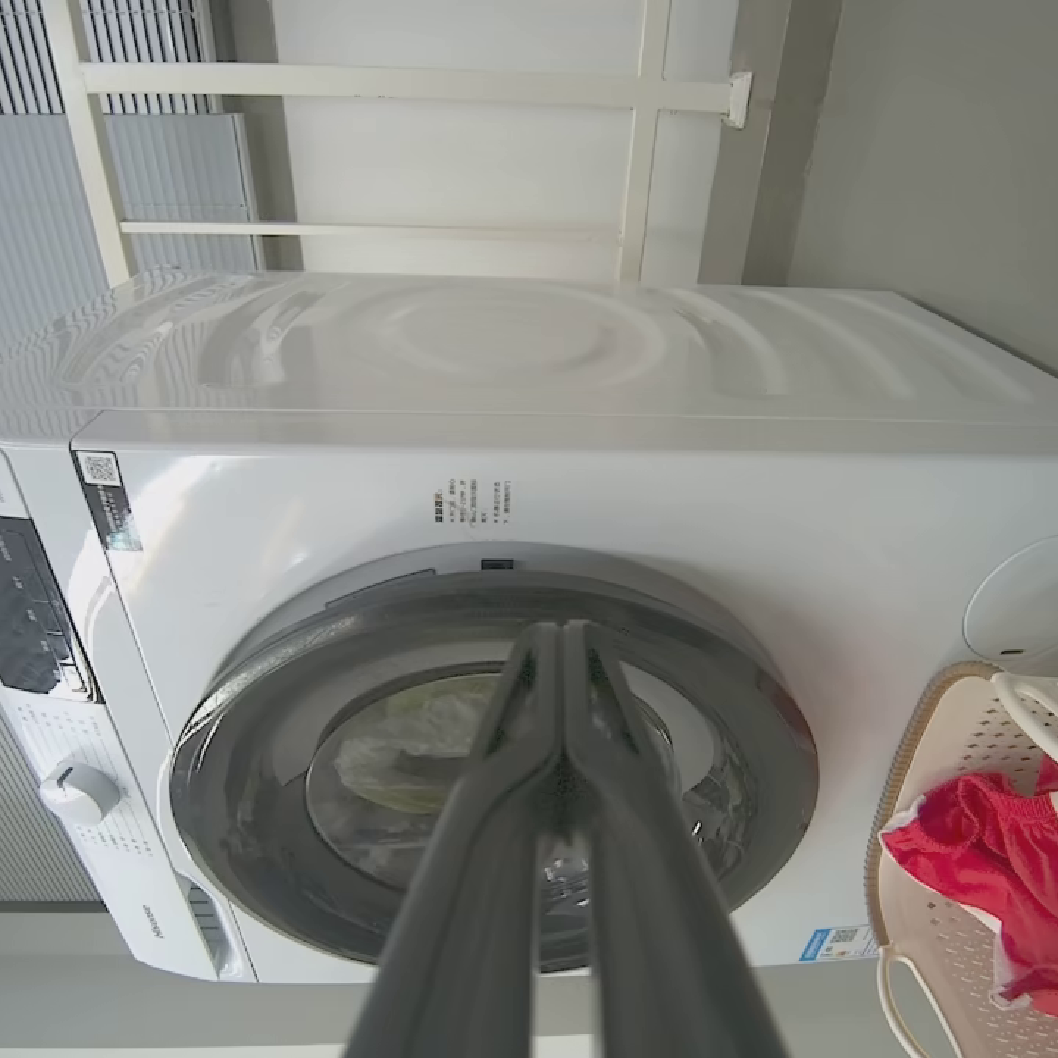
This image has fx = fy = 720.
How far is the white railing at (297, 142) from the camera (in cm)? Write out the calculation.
True size ~ 86.5 cm
Opposite edges: (74, 142), (656, 142)
Size in the image = 656 - 74 = 582 px
Distance = focal length * true size / size in the image = 720 * 86.5 / 582 = 107.0 cm
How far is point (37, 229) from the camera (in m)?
1.169
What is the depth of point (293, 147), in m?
1.178
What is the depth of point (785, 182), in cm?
105.4
